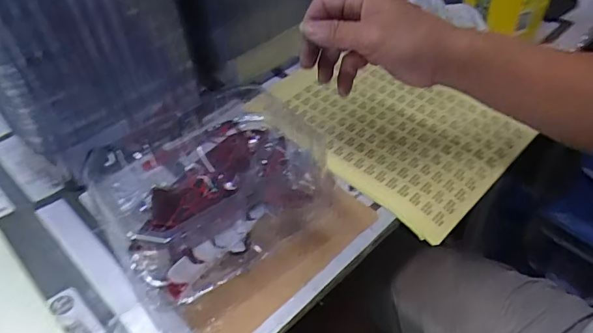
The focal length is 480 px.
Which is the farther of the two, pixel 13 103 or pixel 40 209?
pixel 40 209

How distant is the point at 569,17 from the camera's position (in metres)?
0.75

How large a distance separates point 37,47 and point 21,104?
0.197 feet

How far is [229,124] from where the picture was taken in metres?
0.60

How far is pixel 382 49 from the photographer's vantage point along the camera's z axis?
1.280 ft

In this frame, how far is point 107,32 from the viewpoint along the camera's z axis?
46.0 centimetres

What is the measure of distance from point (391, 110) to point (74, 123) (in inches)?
14.28

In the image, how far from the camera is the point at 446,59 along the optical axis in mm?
405

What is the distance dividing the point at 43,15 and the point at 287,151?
24.6 centimetres

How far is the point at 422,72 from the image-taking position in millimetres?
410

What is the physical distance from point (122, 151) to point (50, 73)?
0.410 ft

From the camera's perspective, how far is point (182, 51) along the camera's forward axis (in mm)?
542

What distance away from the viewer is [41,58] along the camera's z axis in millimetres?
428

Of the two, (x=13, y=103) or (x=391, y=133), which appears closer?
(x=13, y=103)

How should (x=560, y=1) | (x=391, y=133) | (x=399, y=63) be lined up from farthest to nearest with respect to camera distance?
(x=560, y=1) → (x=391, y=133) → (x=399, y=63)

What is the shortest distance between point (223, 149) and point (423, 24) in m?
0.22

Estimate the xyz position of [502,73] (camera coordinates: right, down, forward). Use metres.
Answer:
(0.185, -0.083, 0.430)

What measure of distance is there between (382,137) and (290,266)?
200 mm

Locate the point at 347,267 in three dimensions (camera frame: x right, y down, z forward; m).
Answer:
(0.049, 0.097, 0.459)

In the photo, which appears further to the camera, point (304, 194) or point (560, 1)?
point (560, 1)

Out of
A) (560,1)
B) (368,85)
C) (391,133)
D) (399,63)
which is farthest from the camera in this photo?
(560,1)

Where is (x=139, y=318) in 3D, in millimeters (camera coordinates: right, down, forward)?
(-139, 135, 424)

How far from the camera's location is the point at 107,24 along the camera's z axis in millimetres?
457
